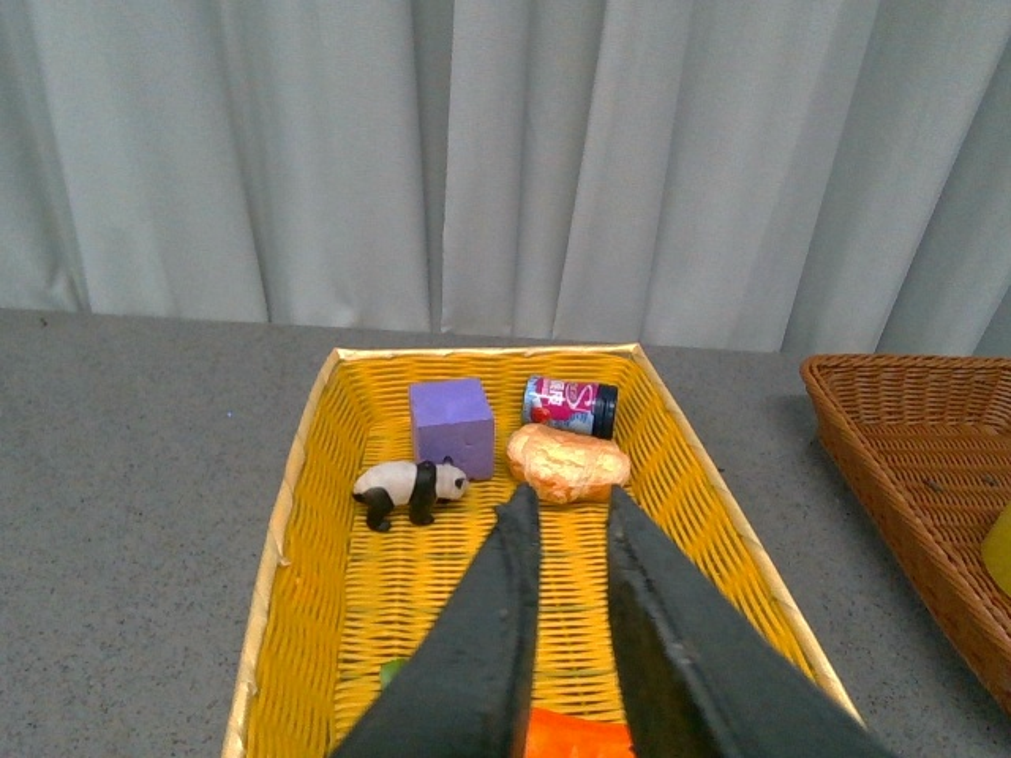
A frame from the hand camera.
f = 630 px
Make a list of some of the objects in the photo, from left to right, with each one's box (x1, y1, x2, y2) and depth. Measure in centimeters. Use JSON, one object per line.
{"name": "yellow tray", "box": [223, 344, 856, 758], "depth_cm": 39.0}
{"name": "panda figurine", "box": [352, 456, 468, 532], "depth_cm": 43.8}
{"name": "purple box", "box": [409, 379, 494, 480], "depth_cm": 46.3}
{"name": "orange croissant", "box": [507, 423, 630, 504], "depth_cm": 45.2}
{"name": "brown wooden tray", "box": [801, 355, 1011, 714], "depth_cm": 56.8}
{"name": "yellow cup", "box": [983, 505, 1011, 595], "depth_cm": 44.4}

